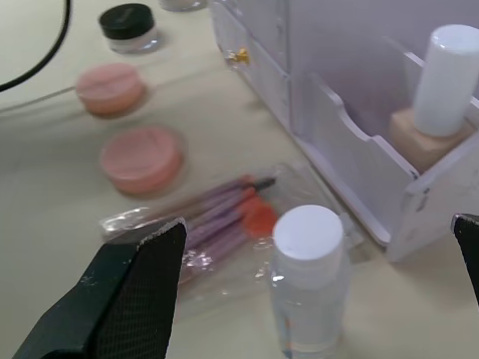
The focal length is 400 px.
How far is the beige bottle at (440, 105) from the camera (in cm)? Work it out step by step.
Real span ≈ 6.5 cm
Endpoints: (412, 164), (478, 30)
Span in pixels = √((478 - 412)² + (164 - 30)²) = 149 px
Depth = focal length × real span / span in pixels = 400 × 6.5 / 149 = 17.4 cm
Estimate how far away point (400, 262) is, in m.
0.23
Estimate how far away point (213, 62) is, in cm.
36.9
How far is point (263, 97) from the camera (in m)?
0.31
